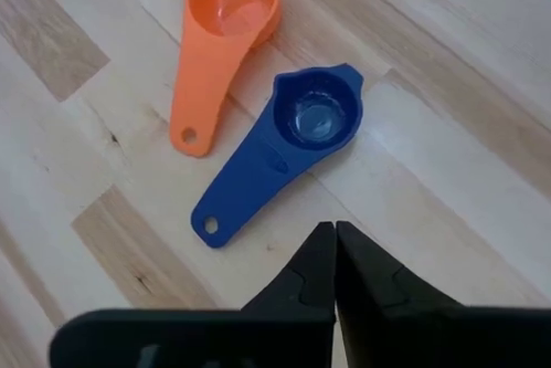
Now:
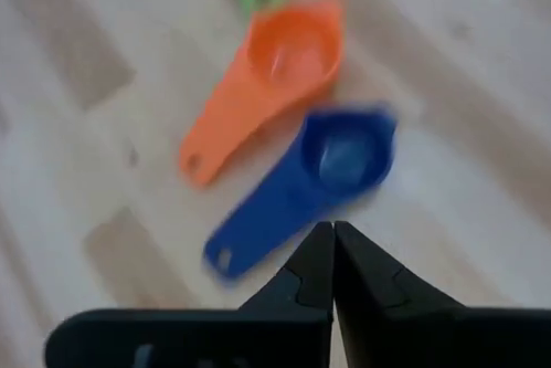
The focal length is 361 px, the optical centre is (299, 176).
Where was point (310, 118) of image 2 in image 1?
[281, 79]
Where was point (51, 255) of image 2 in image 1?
[44, 241]
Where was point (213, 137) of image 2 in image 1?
[188, 110]
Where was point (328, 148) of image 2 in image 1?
[300, 108]
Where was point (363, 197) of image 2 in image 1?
[339, 154]
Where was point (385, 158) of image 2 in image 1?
[356, 113]
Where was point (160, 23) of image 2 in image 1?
[125, 4]
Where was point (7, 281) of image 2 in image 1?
[5, 269]
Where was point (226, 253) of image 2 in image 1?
[212, 221]
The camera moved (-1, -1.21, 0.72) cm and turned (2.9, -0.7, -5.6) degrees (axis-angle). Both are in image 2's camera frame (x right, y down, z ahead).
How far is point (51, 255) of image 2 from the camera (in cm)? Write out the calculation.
Match in image 1: (44, 241)
Lens distortion: small
Corrected for the turn = (44, 241) rotated by (-2.9, 0.7, 5.6) degrees = (42, 234)
Disparity in y = 234 - 255 = -21 px
Pixels from centre = 234 - 176 = 58 px
Depth = (focal length × move down - pixels from centre × move ahead) / disparity = (361 × (-1.21) - 58 × 0.72) / (-21) = (-436.81 - 41.76) / (-21) = -478.57 / (-21) = 22.8 cm
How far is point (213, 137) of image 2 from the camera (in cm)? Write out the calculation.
Match in image 1: (188, 110)
Lens distortion: small
Corrected for the turn = (188, 110) rotated by (-2.9, 0.7, 5.6) degrees = (200, 119)
Disparity in y = 119 - 137 = -18 px
Pixels from centre = 119 - 176 = -57 px
Depth = (focal length × move down - pixels from centre × move ahead) / disparity = (361 × (-1.21) - (-57) × 0.72) / (-18) = (-436.81 - (-41.04)) / (-18) = -395.77 / (-18) = 22.0 cm
